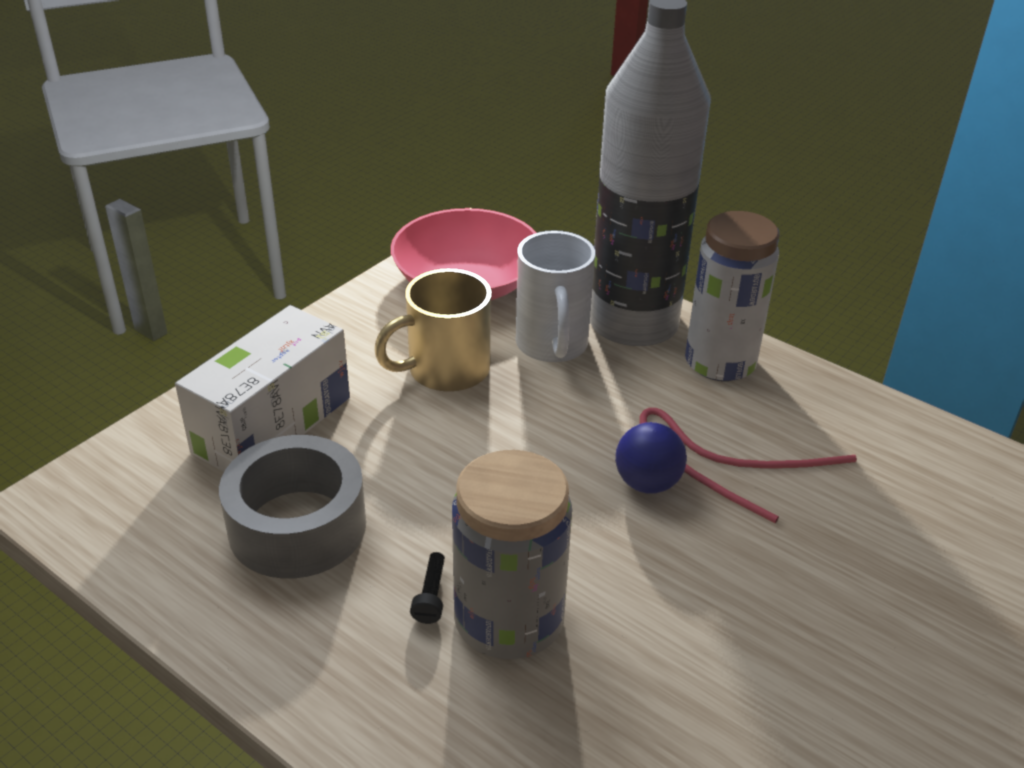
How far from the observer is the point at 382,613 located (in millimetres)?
804

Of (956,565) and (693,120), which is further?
(693,120)

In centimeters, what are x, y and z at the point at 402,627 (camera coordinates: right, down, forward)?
(-7.8, 17.3, 79.5)

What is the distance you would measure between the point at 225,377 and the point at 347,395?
0.127m

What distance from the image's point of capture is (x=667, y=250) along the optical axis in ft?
3.262

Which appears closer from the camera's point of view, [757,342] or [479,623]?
[479,623]

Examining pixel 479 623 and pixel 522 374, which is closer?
pixel 479 623

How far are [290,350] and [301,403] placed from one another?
0.046 metres

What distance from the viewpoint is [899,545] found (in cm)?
86.5

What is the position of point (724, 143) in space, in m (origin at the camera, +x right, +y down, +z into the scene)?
(0.644, -0.729, 3.401)

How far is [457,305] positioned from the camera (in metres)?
1.027

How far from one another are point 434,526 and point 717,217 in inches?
14.08

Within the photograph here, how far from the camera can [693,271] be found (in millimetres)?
2849

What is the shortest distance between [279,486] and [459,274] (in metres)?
0.254

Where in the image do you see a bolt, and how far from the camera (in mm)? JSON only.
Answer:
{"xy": [429, 598], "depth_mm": 787}

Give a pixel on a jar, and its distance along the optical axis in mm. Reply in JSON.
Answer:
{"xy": [510, 553], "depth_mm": 701}

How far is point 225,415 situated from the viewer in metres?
0.864

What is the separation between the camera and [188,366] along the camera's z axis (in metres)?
2.509

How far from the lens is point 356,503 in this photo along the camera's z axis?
0.830 m
